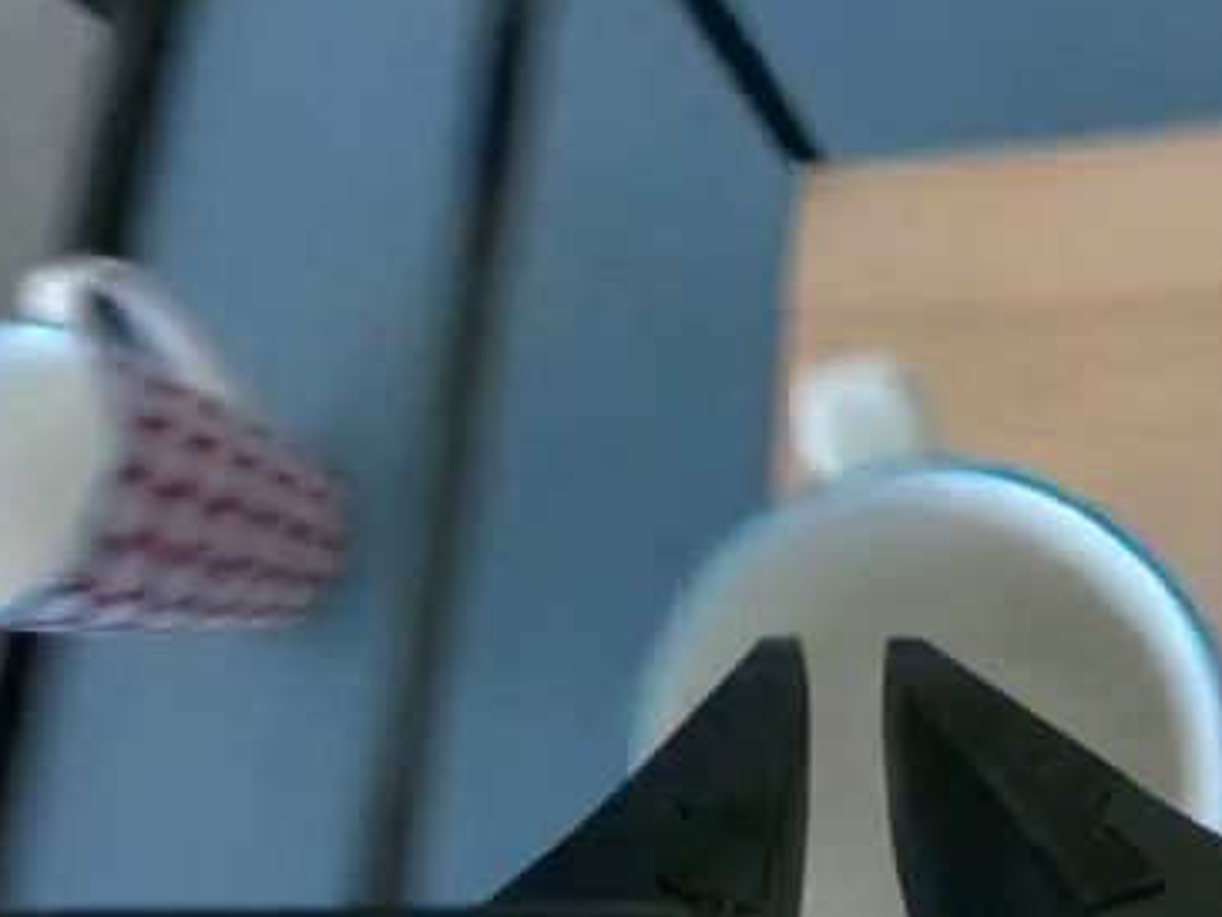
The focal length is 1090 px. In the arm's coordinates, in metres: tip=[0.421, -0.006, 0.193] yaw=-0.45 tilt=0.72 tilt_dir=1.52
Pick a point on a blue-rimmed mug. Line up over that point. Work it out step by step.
Blue-rimmed mug: at (931, 549)
Going straight down, the gripper lands at: (1024, 778)
Error right in the picture: about 0.004 m
Error up in the picture: about 0.022 m
Picture right, in the arm's axes = (cos(yaw), sin(yaw)) = (cos(-0.45), sin(-0.45)) = (0.900, -0.435)
Picture up, in the arm's axes = (-sin(yaw), cos(yaw)) = (0.435, 0.900)
Move = error right * picture right + error up * picture up = 0.004 * (0.900, -0.435) + 0.022 * (0.435, 0.900) = (0.013, 0.018) m
New position = tip + move = (0.421, -0.006) + (0.013, 0.018) = (0.434, 0.012) m
Distance to move = sqrt(0.013^2 + 0.018^2) = 0.022 m
Lined up before the move (within 0.02 m)? 0.022 >= 0.02, so no
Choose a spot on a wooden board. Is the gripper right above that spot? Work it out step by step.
Wooden board: at (1156, 300)
Going straight down, the gripper lands at: (1024, 778)
Error right in the picture: about 0.043 m
Error up in the picture: about 0.104 m
Picture right, in the arm's axes = (cos(yaw), sin(yaw)) = (cos(-0.45), sin(-0.45)) = (0.900, -0.435)
Picture up, in the arm's axes = (-sin(yaw), cos(yaw)) = (0.435, 0.900)
Move = error right * picture right + error up * picture up = 0.043 * (0.900, -0.435) + 0.104 * (0.435, 0.900) = (0.084, 0.075) m
New position = tip + move = (0.421, -0.006) + (0.084, 0.075) = (0.505, 0.069) m
Distance to move = sqrt(0.084^2 + 0.075^2) = 0.113 m
Lined up (within 0.02 m)? 0.113 >= 0.02, so no
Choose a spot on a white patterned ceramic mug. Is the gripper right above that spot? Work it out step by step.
White patterned ceramic mug: at (99, 505)
Going straight down, the gripper lands at: (1024, 778)
Error right in the picture: about -0.216 m
Error up in the picture: about 0.067 m
Picture right, in the arm's axes = (cos(yaw), sin(yaw)) = (cos(-0.45), sin(-0.45)) = (0.900, -0.435)
Picture up, in the arm's axes = (-sin(yaw), cos(yaw)) = (0.435, 0.900)
Move = error right * picture right + error up * picture up = -0.216 * (0.900, -0.435) + 0.067 * (0.435, 0.900) = (-0.165, 0.154) m
New position = tip + move = (0.421, -0.006) + (-0.165, 0.154) = (0.256, 0.148) m
Distance to move = sqrt((-0.165)^2 + 0.154^2) = 0.226 m
Lined up (within 0.02 m)? 0.226 >= 0.02, so no
